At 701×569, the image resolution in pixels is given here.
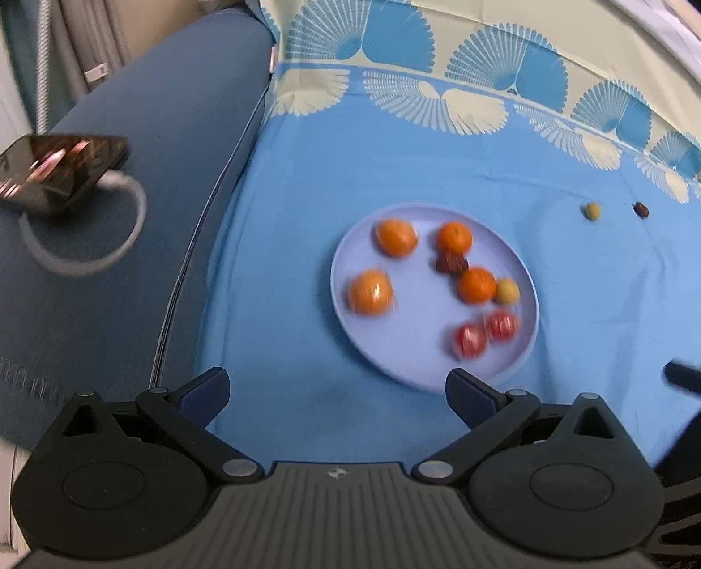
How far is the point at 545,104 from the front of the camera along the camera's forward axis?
530mm

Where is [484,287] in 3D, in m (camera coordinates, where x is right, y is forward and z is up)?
(0.123, 0.288, -0.003)

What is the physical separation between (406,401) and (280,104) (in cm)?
48.6

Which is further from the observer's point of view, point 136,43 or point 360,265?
point 136,43

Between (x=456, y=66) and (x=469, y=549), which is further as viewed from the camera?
(x=456, y=66)

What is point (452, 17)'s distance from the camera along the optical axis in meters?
0.428

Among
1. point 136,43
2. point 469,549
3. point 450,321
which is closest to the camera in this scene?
point 469,549

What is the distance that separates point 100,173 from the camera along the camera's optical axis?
152 millimetres

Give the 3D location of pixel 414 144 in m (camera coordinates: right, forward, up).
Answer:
(0.094, 0.447, 0.203)

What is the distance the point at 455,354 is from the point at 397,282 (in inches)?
3.39

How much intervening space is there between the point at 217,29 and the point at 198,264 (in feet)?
1.275

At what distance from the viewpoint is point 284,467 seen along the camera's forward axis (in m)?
0.059

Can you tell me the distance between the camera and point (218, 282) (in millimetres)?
287

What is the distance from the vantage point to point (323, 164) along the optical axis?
40.7 centimetres

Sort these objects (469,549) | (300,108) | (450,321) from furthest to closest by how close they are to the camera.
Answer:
(300,108), (450,321), (469,549)

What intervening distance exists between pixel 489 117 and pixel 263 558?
63.6 cm

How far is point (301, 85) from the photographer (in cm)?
51.0

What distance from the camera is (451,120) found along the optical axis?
49.1 centimetres

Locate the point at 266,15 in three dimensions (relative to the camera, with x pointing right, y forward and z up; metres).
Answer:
(-0.142, 0.426, 0.471)

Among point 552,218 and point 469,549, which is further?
point 552,218

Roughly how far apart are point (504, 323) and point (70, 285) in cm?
32.6

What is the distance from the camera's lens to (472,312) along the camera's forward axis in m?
0.296

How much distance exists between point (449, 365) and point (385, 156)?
0.954ft
